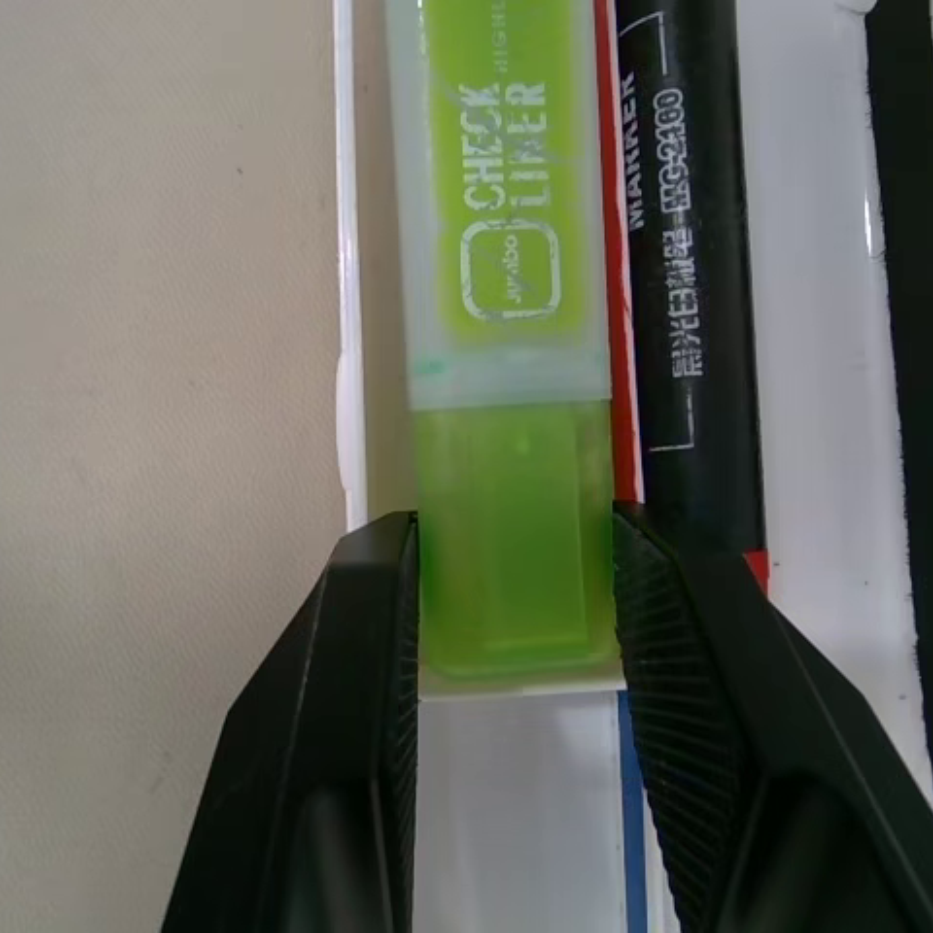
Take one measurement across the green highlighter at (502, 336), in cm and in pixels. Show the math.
True size: about 2.4 cm
Edge pixels: (407, 341), (605, 332)
Size in pixels = sqrt((605 - 407)^2 + (341 - 332)^2) = 198 px
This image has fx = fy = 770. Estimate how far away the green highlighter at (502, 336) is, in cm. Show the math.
Depth = focal length * true size / size in pixels = 770 * 2.4 / 198 = 9.3 cm
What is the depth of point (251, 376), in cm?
11.5
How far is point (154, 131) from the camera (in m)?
0.117
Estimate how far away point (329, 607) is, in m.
0.072
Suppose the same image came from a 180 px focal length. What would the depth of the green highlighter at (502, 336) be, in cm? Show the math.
Depth = focal length * true size / size in pixels = 180 * 2.4 / 198 = 2.2 cm
